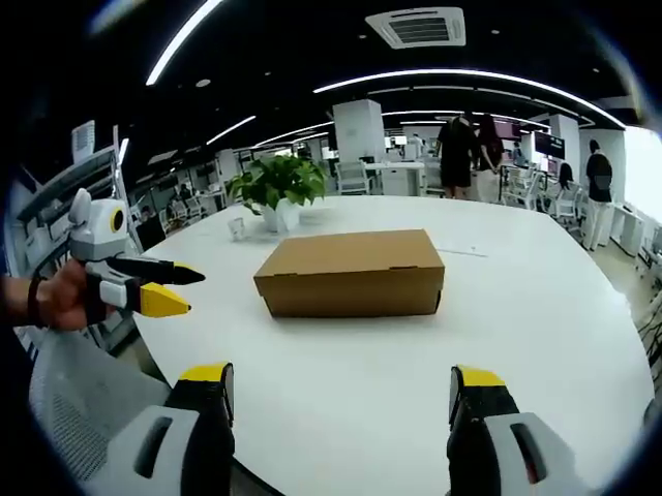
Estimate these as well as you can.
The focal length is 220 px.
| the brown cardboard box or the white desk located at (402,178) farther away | white desk |
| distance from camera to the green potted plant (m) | 0.666 |
